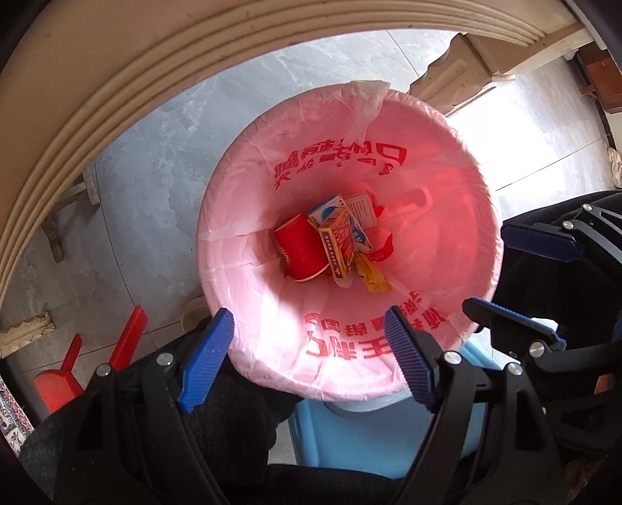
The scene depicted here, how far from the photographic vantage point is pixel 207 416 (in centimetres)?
12.1

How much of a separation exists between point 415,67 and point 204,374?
65.0 cm

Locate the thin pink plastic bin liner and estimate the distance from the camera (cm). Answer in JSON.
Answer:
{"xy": [459, 217], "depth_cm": 21.0}

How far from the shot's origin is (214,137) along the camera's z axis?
0.399 m

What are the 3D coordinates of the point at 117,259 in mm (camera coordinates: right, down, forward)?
(-436, 22, 408)

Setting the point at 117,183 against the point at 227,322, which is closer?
the point at 227,322

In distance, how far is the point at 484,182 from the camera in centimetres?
16.3

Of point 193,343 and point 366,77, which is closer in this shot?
point 193,343

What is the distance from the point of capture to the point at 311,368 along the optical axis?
0.626ft

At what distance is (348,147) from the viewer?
24.0cm

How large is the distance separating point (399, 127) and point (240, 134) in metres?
0.137

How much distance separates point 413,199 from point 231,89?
409mm

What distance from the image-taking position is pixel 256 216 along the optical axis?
0.804ft

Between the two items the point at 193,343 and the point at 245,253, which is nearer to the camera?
the point at 193,343

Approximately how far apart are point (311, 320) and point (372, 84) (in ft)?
0.781

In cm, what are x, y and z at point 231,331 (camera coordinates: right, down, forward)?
(-4.1, 4.2, 11.2)

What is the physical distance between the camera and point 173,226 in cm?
41.3

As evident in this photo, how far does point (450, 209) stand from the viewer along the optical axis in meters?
0.220
